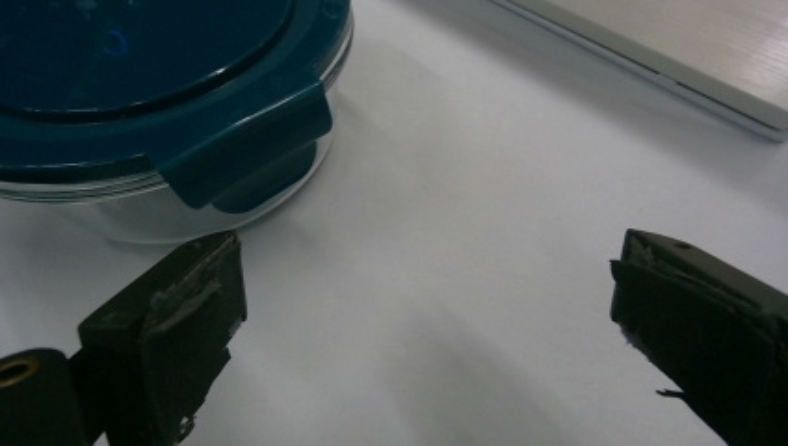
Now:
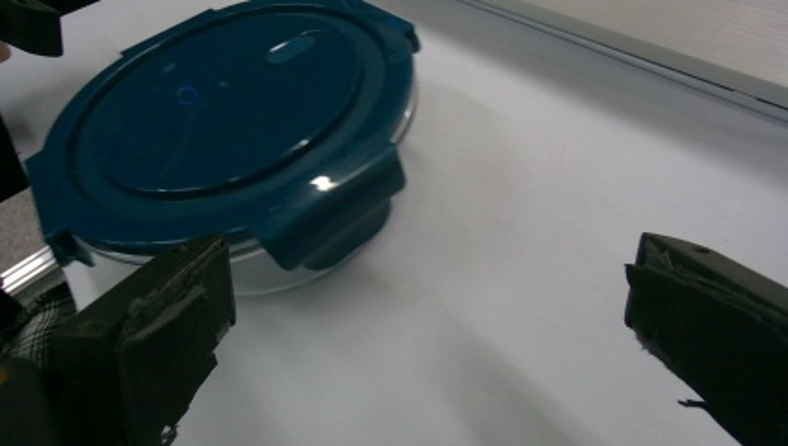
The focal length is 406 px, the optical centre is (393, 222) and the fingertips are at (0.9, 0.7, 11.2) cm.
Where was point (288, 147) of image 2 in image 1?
[204, 75]
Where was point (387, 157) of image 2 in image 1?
[311, 92]
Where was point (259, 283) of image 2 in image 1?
[166, 231]
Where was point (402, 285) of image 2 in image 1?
[329, 241]
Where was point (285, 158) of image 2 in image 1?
[198, 86]
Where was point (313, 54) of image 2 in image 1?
out of view
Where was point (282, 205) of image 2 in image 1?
[188, 133]
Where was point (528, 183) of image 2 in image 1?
[465, 146]
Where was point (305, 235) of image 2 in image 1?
[212, 165]
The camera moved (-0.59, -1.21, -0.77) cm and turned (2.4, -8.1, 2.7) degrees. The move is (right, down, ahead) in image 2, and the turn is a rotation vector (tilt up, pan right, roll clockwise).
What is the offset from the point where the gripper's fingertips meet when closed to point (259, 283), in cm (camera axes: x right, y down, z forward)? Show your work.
Same point in image 1: (166, 231)
Lens distortion: small
With the camera's turn undone = (166, 231) rotated by (-2.4, 8.1, -2.7) degrees = (237, 256)
Disparity in y = 256 − 283 = -27 px
Pixels from centre = 256 − 222 = 34 px
Depth = (focal length × move down − pixels from centre × move ahead) / disparity = (406 × (-1.21) − 34 × (-0.77)) / (-27) = (-491.26 − (-26.18)) / (-27) = -465.08 / (-27) = 17.2 cm
Right of the camera = (x − centre x) × depth / focal length = (259 − 393) × 17.2 / 406 = -5.7 cm
Down from the camera = (y − centre y) × depth / focal length = (283 − 222) × 17.2 / 406 = 2.6 cm
From the fingertips = (right, down, depth) − fingertips = (-5.7, 2.6, 17.2) − (0.9, 0.7, 11.2) = (-6.6, 1.9, 6.0) cm
Would the fingertips close on that exact spot? no
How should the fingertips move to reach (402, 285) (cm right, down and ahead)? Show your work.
Same point in image 1: (329, 241)
Lens distortion: small
With the camera's turn undone = (329, 241) rotated by (-2.4, 8.1, -2.7) degrees = (388, 259)
Disparity in y = 259 − 285 = -26 px
Pixels from centre = 259 − 222 = 37 px
Depth = (focal length × move down − pixels from centre × move ahead) / disparity = (406 × (-1.21) − 37 × (-0.77)) / (-26) = (-491.26 − (-28.49)) / (-26) = -462.77 / (-26) = 17.8 cm
Right of the camera = (x − centre x) × depth / focal length = (402 − 393) × 17.8 / 406 = 0.4 cm
Down from the camera = (y − centre y) × depth / focal length = (285 − 222) × 17.8 / 406 = 2.8 cm
From the fingertips = (right, down, depth) − fingertips = (0.4, 2.8, 17.8) − (0.9, 0.7, 11.2) = (-0.5, 2.1, 6.6) cm
Would the fingertips close on that exact spot? no
